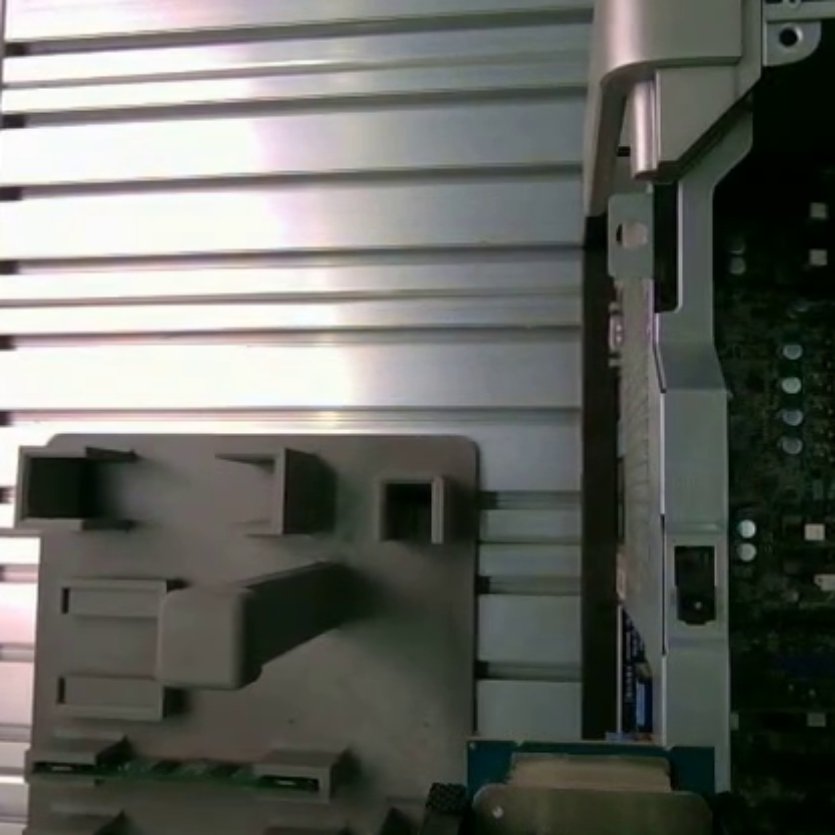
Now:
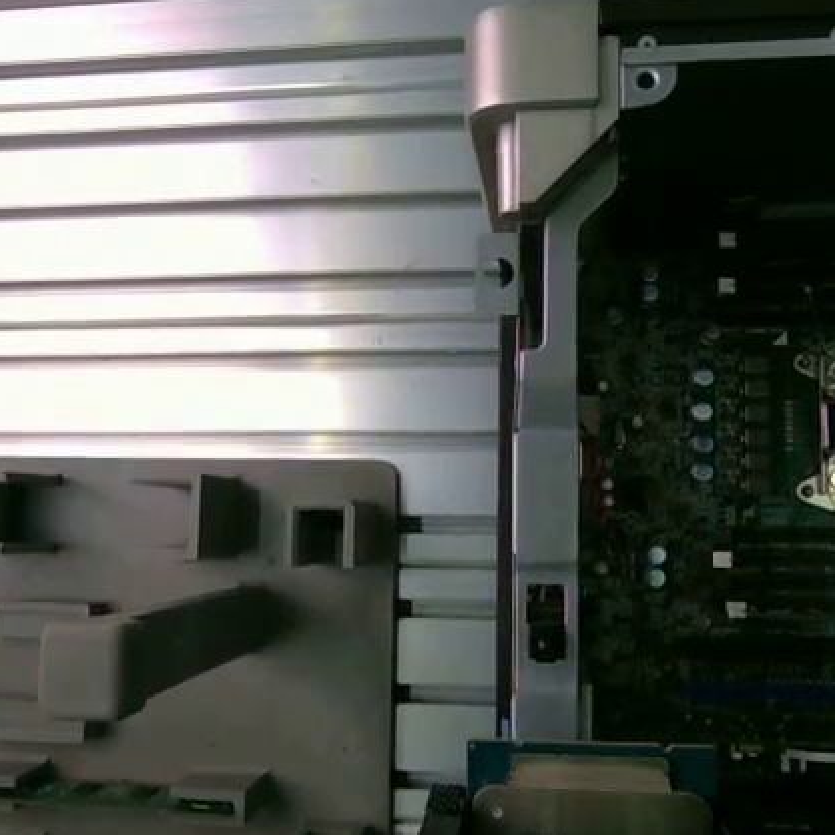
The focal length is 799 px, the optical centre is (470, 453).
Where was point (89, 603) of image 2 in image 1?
[166, 579]
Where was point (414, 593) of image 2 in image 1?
[492, 569]
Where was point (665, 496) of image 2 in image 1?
[752, 470]
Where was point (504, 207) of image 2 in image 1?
[639, 168]
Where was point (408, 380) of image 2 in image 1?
[480, 355]
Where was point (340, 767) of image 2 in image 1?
[420, 744]
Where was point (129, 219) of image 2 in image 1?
[198, 194]
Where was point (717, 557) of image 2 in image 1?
[810, 529]
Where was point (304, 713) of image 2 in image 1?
[383, 690]
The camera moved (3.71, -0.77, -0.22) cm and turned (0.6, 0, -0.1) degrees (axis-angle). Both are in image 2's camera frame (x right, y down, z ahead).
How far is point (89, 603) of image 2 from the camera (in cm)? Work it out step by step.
Match in image 1: (166, 579)
Lens distortion: small
With the camera's turn undone = (166, 579) rotated by (-0.6, 0, 0.1) degrees = (165, 587)
Parallax in x = 165 − 89 = 76 px
Pixels from centre = 165 − 470 = -305 px
Depth = (focal length × move right − pixels from centre × move ahead) ÷ parallax = (799 × 3.71 − (-305) × (-0.22)) ÷ 76 = (2964.29 − 67.1) ÷ 76 = 2897.19 ÷ 76 = 38.1 cm
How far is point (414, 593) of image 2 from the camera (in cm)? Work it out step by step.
Match in image 1: (492, 569)
Lens distortion: small
With the camera's turn undone = (492, 569) rotated by (-0.6, 0, 0.1) degrees = (492, 578)
Parallax in x = 492 − 414 = 78 px
Pixels from centre = 492 − 470 = 22 px
Depth = (focal length × move right − pixels from centre × move ahead) ÷ parallax = (799 × 3.71 − 22 × (-0.22)) ÷ 78 = (2964.29 − (-4.84)) ÷ 78 = 2969.13 ÷ 78 = 38.1 cm
